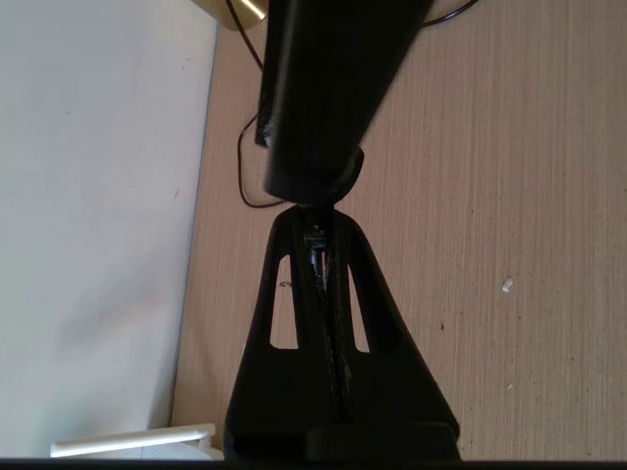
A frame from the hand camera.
Input: Depth to point (464, 235), please. In centimeters, please. Roughly is fine. Just the number.
Output: 39
Input: What distance is there between point (446, 65) and point (620, 136)? In centimeters, please. Roughly is fine. Just the number.
Output: 16
Input: Estimate how far from the lens point (145, 402) is. In centimeters, please. Roughly is fine. Just the number.
Output: 51
Input: What's the z-distance of point (446, 65) from the camera? In centimeters, please. Roughly is fine. Just the number.
Output: 43
